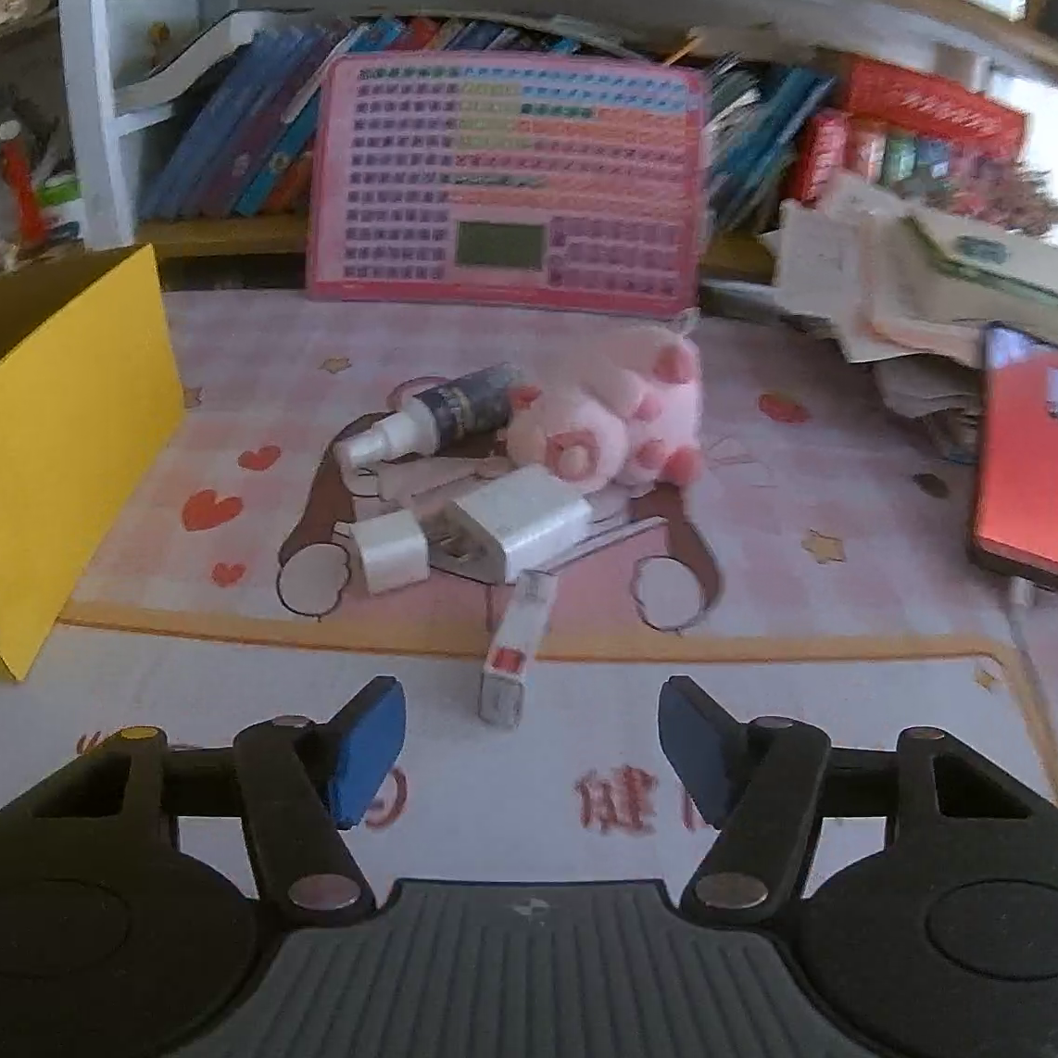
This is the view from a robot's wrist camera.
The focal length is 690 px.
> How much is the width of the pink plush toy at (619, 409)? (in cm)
9.7 centimeters
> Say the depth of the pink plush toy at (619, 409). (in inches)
12.9 inches
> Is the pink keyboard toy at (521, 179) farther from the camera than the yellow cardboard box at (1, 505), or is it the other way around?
The pink keyboard toy
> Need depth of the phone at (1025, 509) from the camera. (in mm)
314 millimeters
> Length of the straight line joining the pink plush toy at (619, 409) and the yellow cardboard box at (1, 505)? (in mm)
286 millimeters
